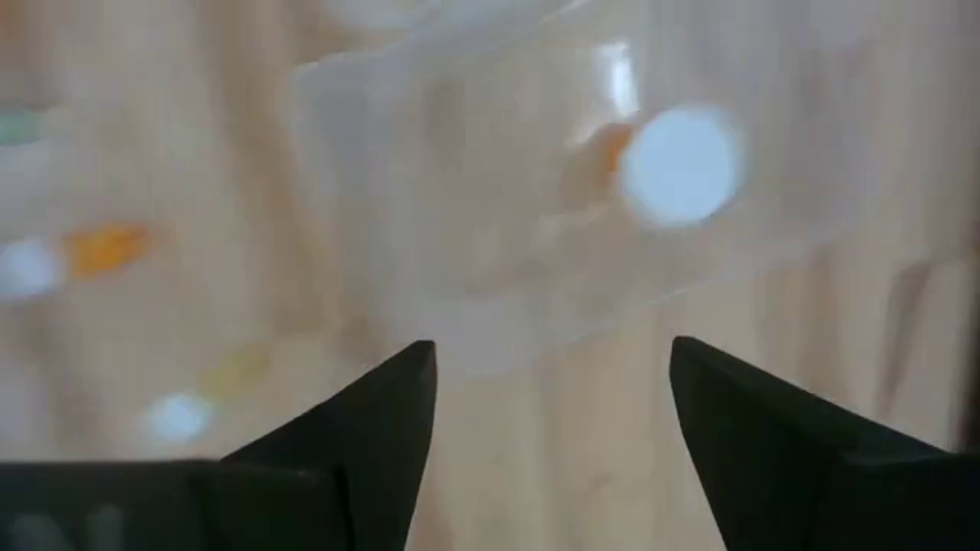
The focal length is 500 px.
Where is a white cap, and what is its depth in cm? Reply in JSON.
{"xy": [682, 163], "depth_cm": 19.5}
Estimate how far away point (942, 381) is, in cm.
28.9
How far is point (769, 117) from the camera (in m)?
0.256
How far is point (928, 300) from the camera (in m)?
0.276
